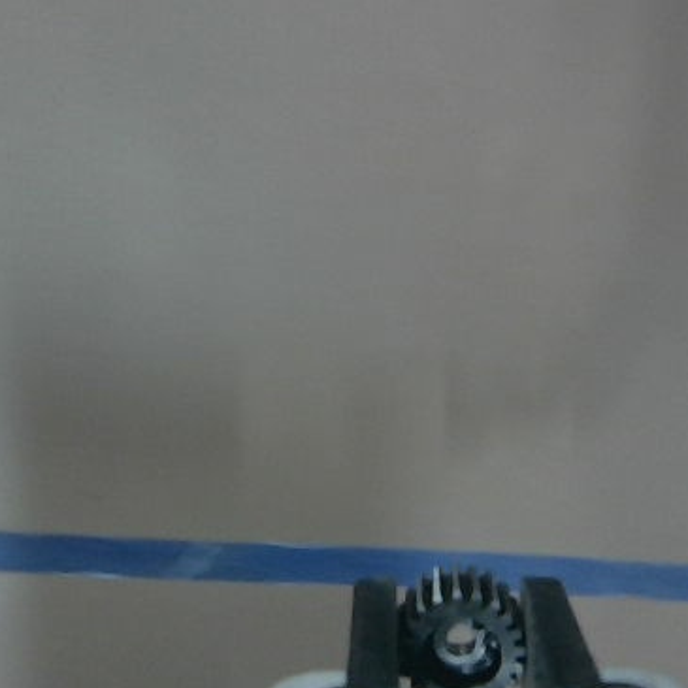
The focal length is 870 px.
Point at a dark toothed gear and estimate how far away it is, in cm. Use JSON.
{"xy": [462, 624], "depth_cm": 14.4}
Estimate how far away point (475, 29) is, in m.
0.20
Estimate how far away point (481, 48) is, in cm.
19.5
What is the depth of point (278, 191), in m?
0.20
